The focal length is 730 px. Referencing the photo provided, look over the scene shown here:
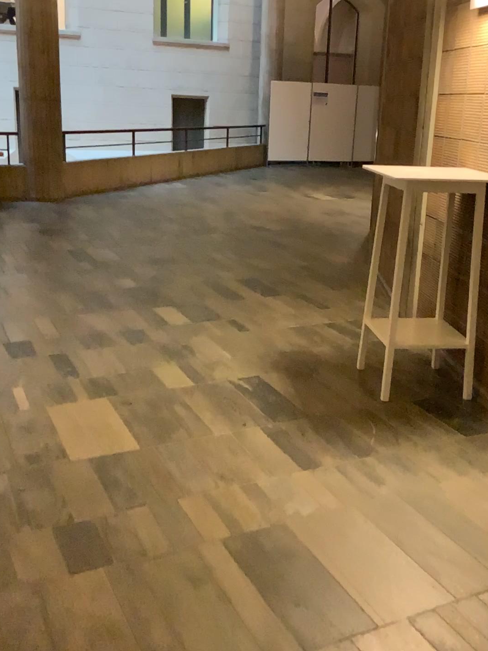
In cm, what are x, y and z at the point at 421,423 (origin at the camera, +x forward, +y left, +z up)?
(358, -87, -48)

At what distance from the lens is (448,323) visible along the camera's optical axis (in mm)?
4087

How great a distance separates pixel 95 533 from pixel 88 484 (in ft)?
1.10

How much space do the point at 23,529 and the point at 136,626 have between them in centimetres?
66

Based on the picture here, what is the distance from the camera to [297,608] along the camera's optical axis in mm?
2278

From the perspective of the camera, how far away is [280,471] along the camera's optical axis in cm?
309

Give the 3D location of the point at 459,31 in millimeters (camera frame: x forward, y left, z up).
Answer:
(4092, -1241, 1693)

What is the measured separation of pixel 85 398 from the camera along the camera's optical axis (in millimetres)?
3746

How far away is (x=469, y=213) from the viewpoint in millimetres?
3839

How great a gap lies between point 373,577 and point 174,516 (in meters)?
0.76

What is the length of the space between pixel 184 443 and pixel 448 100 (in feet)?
8.56

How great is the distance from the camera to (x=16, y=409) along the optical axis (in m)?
3.60

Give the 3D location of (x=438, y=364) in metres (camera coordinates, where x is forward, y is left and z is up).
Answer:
(4.27, -1.14, -0.23)

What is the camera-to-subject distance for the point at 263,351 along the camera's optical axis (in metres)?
4.50

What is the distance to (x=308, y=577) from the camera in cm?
242

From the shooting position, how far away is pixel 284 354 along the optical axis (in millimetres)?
4448
